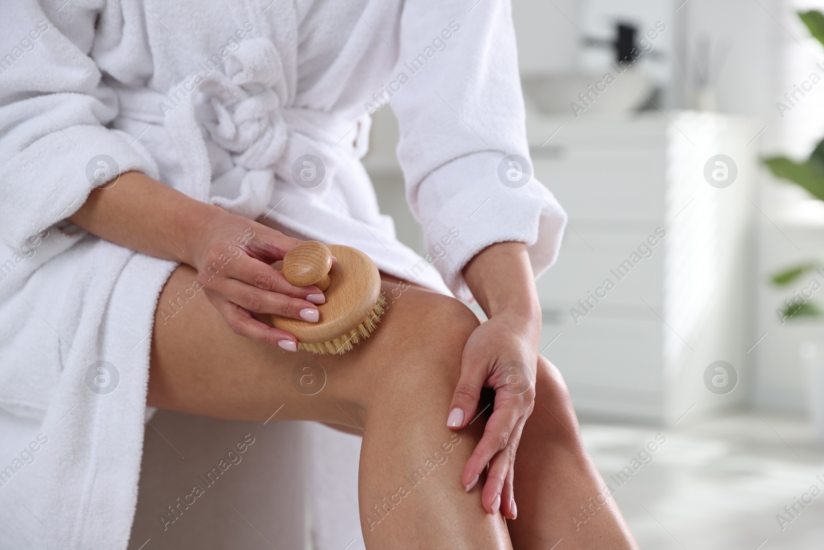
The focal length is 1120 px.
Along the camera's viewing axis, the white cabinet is 9.2 ft out.
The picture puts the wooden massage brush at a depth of 2.7 ft.
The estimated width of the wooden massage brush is 0.3 ft.
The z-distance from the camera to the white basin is 9.8 ft.
